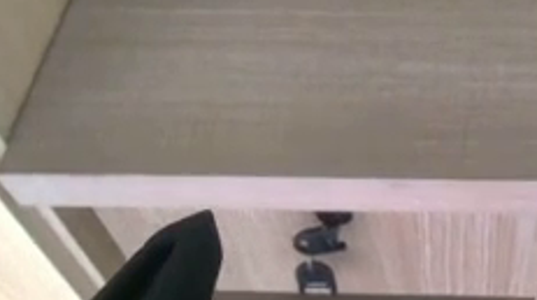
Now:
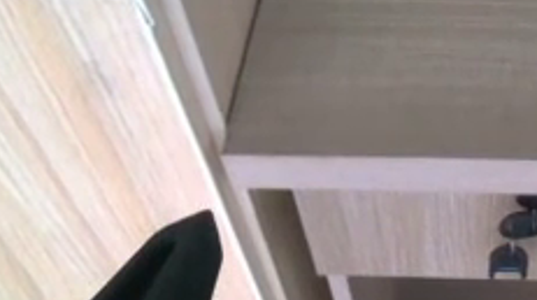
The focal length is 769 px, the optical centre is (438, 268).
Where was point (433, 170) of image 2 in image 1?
[211, 188]
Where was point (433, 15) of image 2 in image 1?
[237, 27]
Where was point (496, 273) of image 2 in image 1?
[306, 288]
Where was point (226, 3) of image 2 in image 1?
[4, 18]
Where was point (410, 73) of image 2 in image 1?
[202, 87]
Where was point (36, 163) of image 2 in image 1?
out of view
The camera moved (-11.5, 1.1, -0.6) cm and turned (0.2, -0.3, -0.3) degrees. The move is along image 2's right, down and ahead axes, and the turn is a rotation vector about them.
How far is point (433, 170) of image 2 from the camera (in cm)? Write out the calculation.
Same point in image 1: (211, 188)
Lens distortion: small
Corrected for the turn = (211, 188) rotated by (-0.2, 0.3, 0.3) degrees = (216, 190)
Disparity in x = 216 − 433 = -217 px
Pixels from centre = 216 − 438 = -222 px
Depth = (focal length × move right − pixels from centre × move ahead) ÷ disparity = (769 × (-11.5) − (-222) × (-0.6)) ÷ (-217) = (-8843.5 − 133.2) ÷ (-217) = -8976.7 ÷ (-217) = 41.4 cm
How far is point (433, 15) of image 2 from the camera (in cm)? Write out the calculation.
Same point in image 1: (237, 27)
Lens distortion: small
Corrected for the turn = (237, 27) rotated by (-0.2, 0.3, 0.3) degrees = (243, 29)
Disparity in x = 243 − 433 = -190 px
Pixels from centre = 243 − 438 = -195 px
Depth = (focal length × move right − pixels from centre × move ahead) ÷ disparity = (769 × (-11.5) − (-195) × (-0.6)) ÷ (-190) = (-8843.5 − 117) ÷ (-190) = -8960.5 ÷ (-190) = 47.2 cm
